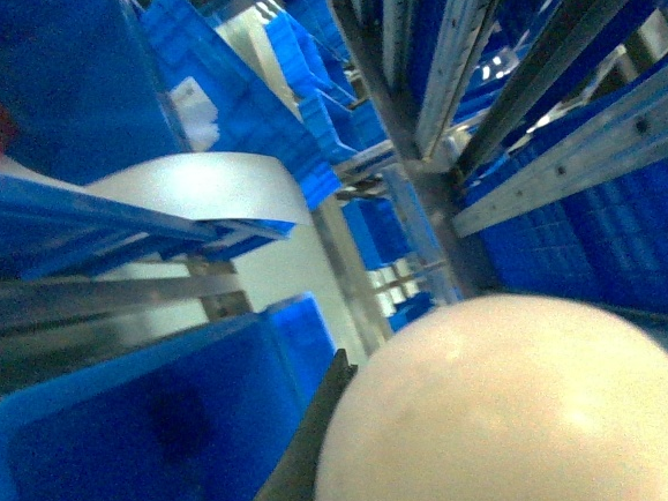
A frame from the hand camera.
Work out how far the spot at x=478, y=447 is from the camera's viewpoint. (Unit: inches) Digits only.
2.6

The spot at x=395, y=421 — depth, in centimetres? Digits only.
7.4

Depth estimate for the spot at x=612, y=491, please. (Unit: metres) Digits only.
0.061

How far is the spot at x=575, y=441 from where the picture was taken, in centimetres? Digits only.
6.3

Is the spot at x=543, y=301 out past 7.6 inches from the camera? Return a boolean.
False

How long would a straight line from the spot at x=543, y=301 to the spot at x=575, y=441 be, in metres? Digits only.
0.029

